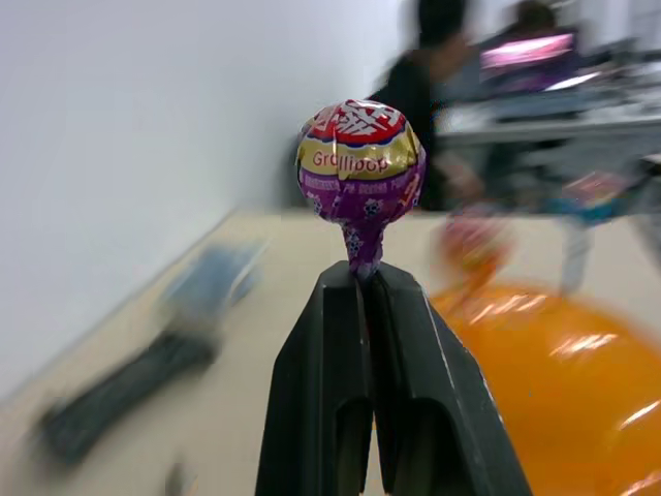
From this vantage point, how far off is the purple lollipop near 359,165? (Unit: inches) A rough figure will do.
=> Maybe 3 in.
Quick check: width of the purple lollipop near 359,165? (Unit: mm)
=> Somewhere near 27 mm.
